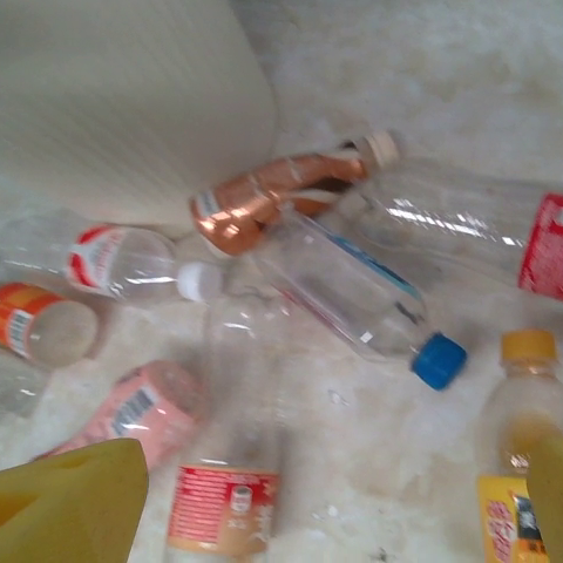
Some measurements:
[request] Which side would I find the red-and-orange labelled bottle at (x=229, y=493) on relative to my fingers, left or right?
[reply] left
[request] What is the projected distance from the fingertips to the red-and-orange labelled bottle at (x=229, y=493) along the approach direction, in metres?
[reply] 0.118
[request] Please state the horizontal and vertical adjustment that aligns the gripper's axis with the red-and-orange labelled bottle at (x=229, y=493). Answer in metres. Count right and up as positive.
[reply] (-0.061, -0.150)
